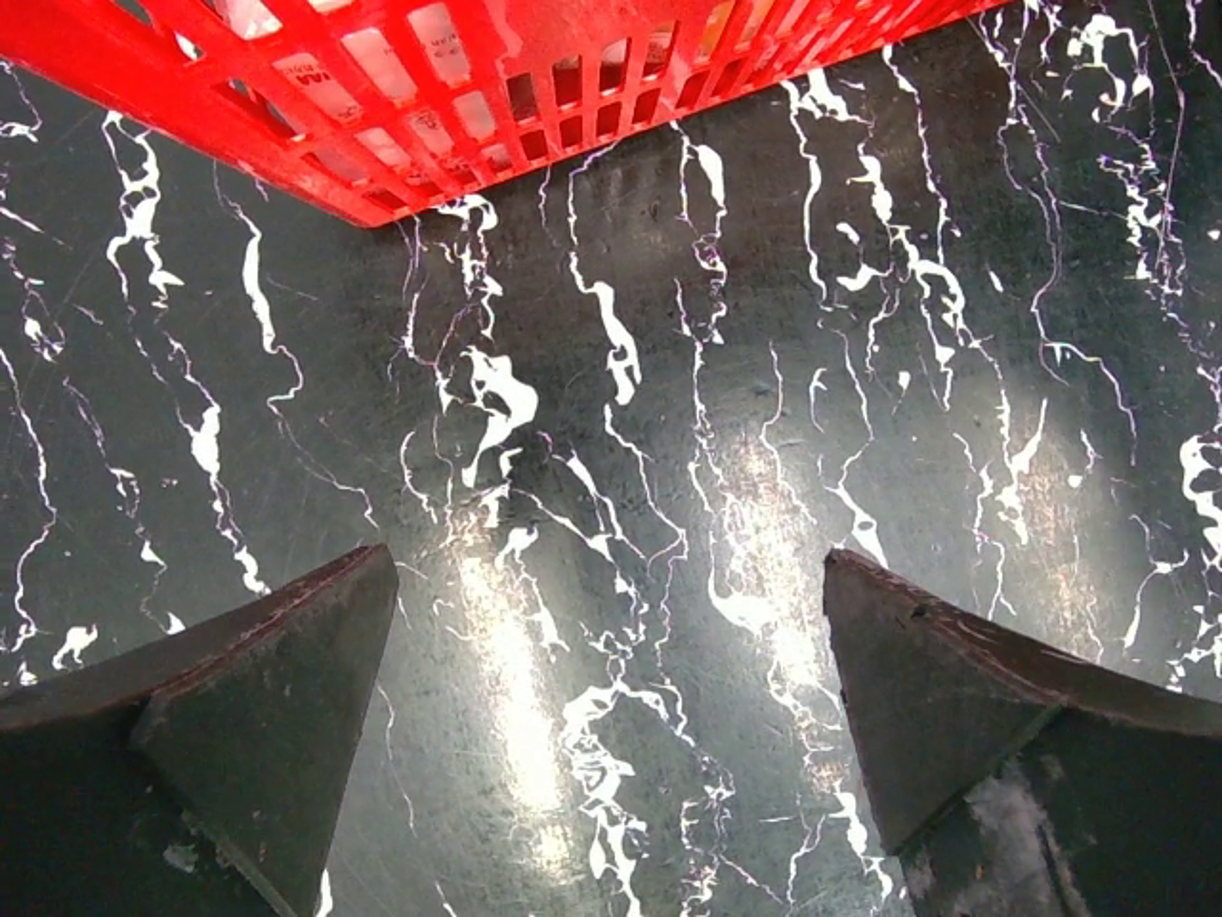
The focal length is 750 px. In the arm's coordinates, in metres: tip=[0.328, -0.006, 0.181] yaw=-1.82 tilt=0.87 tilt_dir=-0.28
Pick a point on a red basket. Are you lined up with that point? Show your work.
Red basket: pixel (384, 109)
Going straight down, the gripper lands at: (592, 510)
Error right in the picture: about -0.057 m
Error up in the picture: about 0.112 m
Picture right, in the arm's axes = (cos(yaw), sin(yaw)) = (cos(-1.82), sin(-1.82)) = (-0.247, -0.969)
Picture up, in the arm's axes = (-sin(yaw), cos(yaw)) = (0.969, -0.247)
Move = error right * picture right + error up * picture up = -0.057 * (-0.247, -0.969) + 0.112 * (0.969, -0.247) = (0.123, 0.028) m
Target = tip + move = (0.328, -0.006) + (0.123, 0.028) = (0.451, 0.022) m
Length of the move = sqrt(0.123^2 + 0.028^2) = 0.126 m
Lined up (within 0.02 m)? 0.126 >= 0.02, so no
